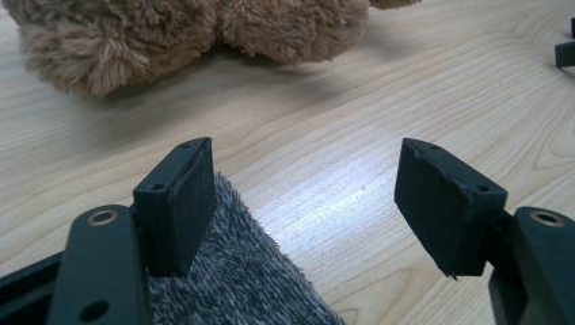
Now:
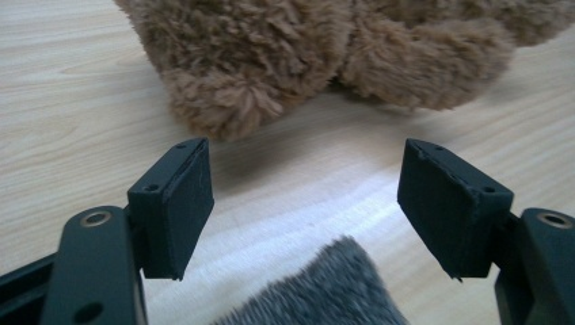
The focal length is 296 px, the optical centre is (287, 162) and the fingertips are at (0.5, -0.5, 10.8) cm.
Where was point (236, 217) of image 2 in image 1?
[120, 172]
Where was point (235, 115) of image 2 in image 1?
[95, 66]
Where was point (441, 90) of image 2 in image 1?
[310, 38]
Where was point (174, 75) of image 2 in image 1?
[27, 30]
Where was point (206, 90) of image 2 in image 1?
[59, 41]
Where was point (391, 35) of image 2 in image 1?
out of view
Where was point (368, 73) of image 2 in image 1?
[246, 30]
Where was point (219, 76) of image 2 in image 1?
[68, 26]
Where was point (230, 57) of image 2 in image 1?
[82, 9]
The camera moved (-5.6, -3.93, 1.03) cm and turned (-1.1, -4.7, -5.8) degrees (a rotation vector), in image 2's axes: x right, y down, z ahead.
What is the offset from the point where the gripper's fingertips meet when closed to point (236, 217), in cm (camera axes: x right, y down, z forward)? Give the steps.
In image 1: (120, 172)
Lens distortion: small
Without the rotation = (120, 172) rotated by (1.1, 4.7, 5.8) degrees = (151, 151)
Disparity in x = 151 - 236 = -85 px
Pixels from centre = 151 - 287 = -136 px
Depth = (focal length * move right - pixels from centre * move ahead) / disparity = (296 * (-5.6) - (-136) * 1.03) / (-85) = (-1657.6 - (-140.08)) / (-85) = -1517.52 / (-85) = 17.9 cm
Right of the camera = (x - centre x) * depth / focal length = (236 - 287) * 17.9 / 296 = -3.1 cm
Down from the camera = (y - centre y) * depth / focal length = (217 - 162) * 17.9 / 296 = 3.3 cm
Offset = (right, down, depth) - fingertips = (-3.1, 3.3, 17.9) - (0.5, -0.5, 10.8) = (-3.6, 3.8, 7.1) cm
Would the fingertips close on that exact spot? no
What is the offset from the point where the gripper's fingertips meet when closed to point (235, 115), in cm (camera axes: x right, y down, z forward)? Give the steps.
In image 1: (95, 66)
Lens distortion: small
Without the rotation = (95, 66) rotated by (1.1, 4.7, 5.8) degrees = (137, 47)
Disparity in x = 137 - 235 = -98 px
Pixels from centre = 137 - 287 = -150 px
Depth = (focal length * move right - pixels from centre * move ahead) / disparity = (296 * (-5.6) - (-150) * 1.03) / (-98) = (-1657.6 - (-154.5)) / (-98) = -1503.1 / (-98) = 15.3 cm
Right of the camera = (x - centre x) * depth / focal length = (235 - 287) * 15.3 / 296 = -2.7 cm
Down from the camera = (y - centre y) * depth / focal length = (115 - 162) * 15.3 / 296 = -2.4 cm
Offset = (right, down, depth) - fingertips = (-2.7, -2.4, 15.3) - (0.5, -0.5, 10.8) = (-3.2, -1.9, 4.5) cm
Would the fingertips close on that exact spot? no
